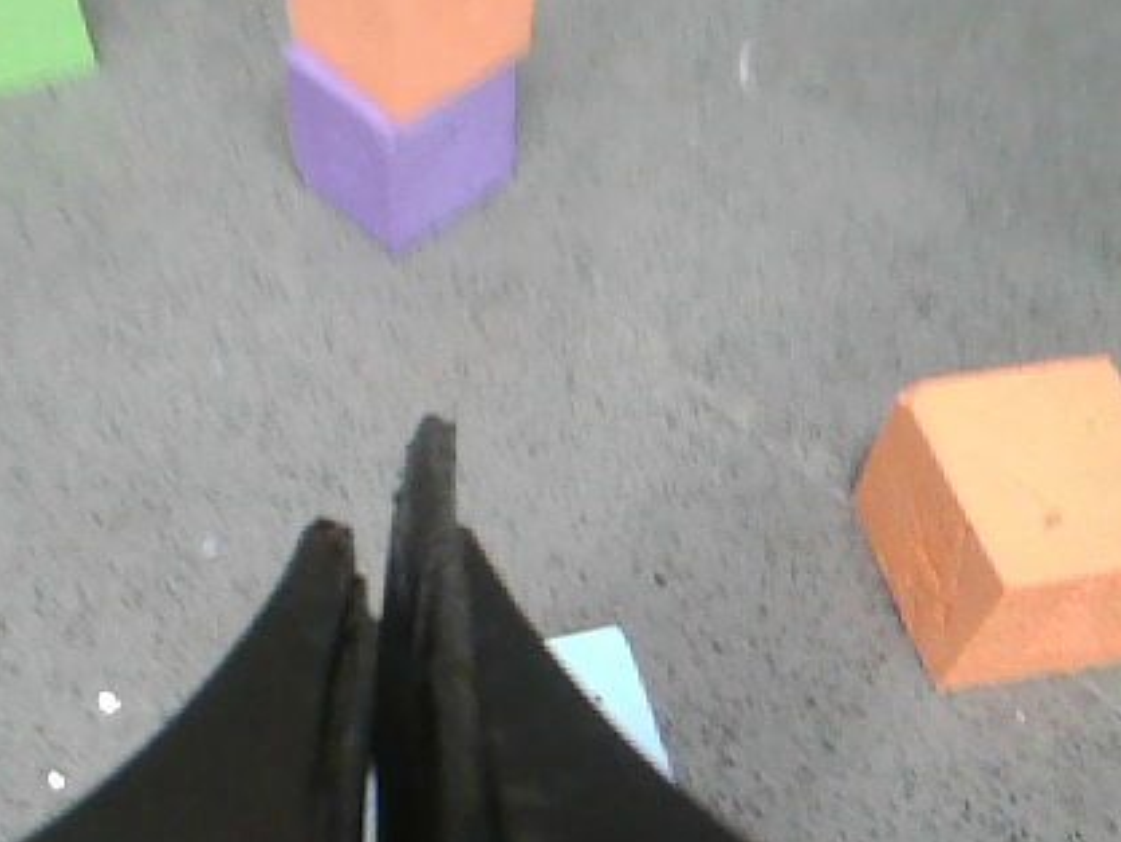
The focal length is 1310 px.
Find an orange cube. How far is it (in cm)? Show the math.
Location: (1039, 529)
Edges: (976, 374), (1099, 662)
Span in the image = √((1099 − 976)² + (662 − 374)²) = 313 px
Actual span ≈ 8.7 cm
Depth = focal length × actual span ÷ span in the image = 1310 × 8.7 ÷ 313 = 36.4 cm
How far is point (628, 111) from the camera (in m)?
0.522
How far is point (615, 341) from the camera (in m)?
0.449
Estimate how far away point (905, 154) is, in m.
0.502
